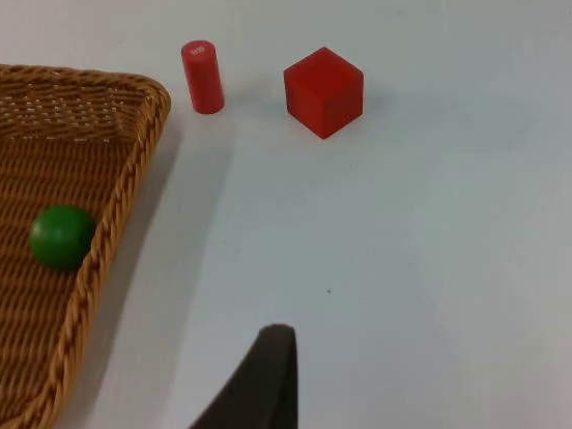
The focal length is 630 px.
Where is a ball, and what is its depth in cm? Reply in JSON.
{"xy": [62, 234], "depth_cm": 42.6}
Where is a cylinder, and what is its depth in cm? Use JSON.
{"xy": [203, 77], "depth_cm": 54.3}
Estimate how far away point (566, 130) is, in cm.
54.7
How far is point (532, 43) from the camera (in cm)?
62.9
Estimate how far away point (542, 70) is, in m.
0.600
